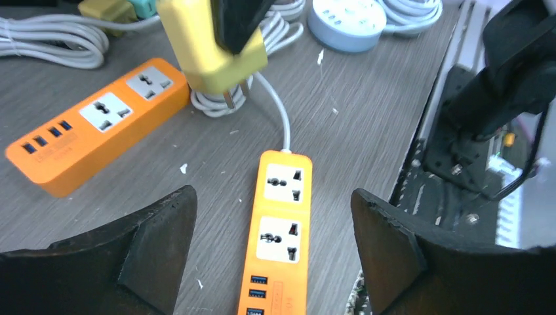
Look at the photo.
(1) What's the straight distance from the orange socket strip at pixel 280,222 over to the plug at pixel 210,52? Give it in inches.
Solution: Roughly 5.8 inches.
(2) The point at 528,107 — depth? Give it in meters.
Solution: Roughly 0.271 meters.
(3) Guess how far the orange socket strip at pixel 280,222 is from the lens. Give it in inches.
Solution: Roughly 9.1 inches.
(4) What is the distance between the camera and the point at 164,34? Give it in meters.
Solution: Roughly 0.354 meters.
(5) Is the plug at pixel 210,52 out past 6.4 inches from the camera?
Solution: No.
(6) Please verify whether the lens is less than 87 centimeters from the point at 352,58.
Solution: Yes.
